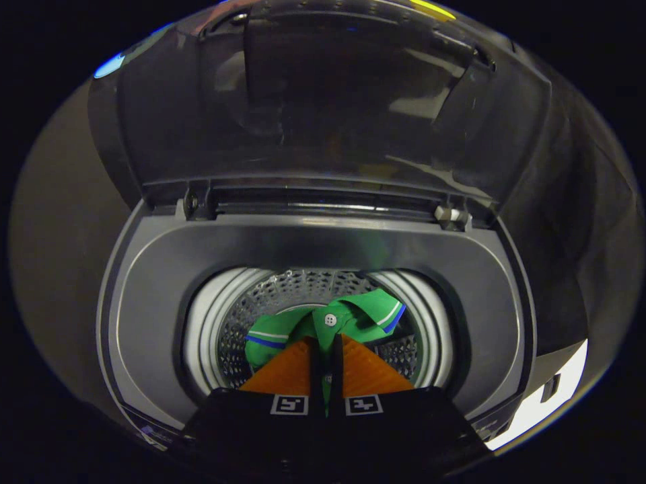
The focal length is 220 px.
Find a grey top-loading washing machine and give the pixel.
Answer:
(318, 269)

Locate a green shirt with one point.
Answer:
(332, 323)

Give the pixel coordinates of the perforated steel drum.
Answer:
[272, 296]

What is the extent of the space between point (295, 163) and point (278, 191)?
0.033 metres

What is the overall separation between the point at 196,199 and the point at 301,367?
168mm

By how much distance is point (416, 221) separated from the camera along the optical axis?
0.593ft

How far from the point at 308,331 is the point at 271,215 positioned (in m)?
0.104

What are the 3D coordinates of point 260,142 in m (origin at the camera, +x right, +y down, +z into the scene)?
(-0.045, -0.083, 0.139)

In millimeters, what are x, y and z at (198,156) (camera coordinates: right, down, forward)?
(-99, -79, 141)

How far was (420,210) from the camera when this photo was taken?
191 millimetres

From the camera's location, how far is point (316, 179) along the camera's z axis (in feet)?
0.555

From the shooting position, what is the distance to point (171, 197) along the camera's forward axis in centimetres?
16.8

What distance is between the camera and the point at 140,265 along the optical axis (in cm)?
13.3

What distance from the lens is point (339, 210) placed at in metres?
0.178

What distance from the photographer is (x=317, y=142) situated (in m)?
0.142

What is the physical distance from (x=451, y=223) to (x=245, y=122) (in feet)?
0.636

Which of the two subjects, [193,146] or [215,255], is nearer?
[193,146]

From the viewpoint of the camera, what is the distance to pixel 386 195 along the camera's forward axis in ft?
0.602
